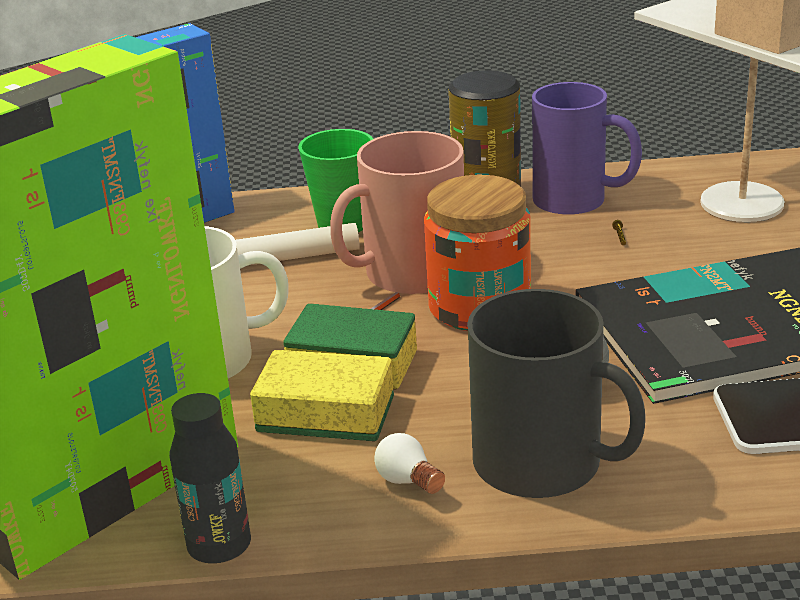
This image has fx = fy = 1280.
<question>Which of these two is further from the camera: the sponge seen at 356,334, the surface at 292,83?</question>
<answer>the surface at 292,83</answer>
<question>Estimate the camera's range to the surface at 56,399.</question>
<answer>roughly 79.0 centimetres</answer>
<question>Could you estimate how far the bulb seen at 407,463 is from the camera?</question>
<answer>roughly 85.5 centimetres</answer>
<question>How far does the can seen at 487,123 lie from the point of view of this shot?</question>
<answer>roughly 116.6 centimetres</answer>
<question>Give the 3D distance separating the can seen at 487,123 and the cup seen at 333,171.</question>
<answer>roughly 14.7 centimetres</answer>
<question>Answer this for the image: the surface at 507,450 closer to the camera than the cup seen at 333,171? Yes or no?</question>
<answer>yes</answer>
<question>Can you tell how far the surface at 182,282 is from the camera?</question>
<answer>roughly 83.3 centimetres</answer>
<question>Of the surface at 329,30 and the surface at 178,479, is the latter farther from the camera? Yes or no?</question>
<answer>no</answer>
